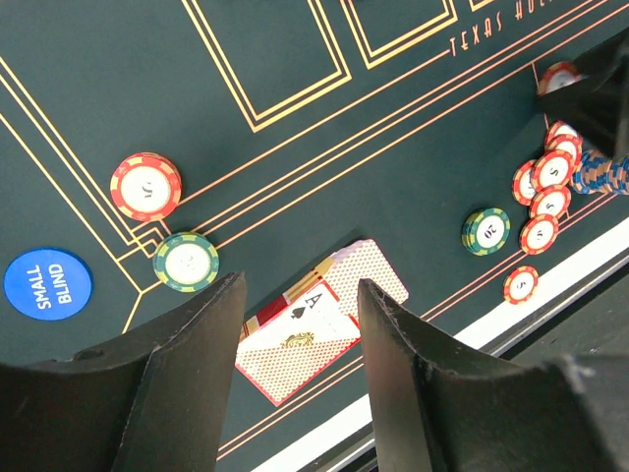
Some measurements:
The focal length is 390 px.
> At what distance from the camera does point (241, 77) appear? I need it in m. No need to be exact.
around 0.25m
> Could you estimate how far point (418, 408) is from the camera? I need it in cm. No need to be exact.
around 6cm
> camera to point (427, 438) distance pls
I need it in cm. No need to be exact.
around 6cm
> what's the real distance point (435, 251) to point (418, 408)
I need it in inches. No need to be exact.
around 11in
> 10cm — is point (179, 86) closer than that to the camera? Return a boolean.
false
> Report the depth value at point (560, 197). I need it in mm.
around 339mm
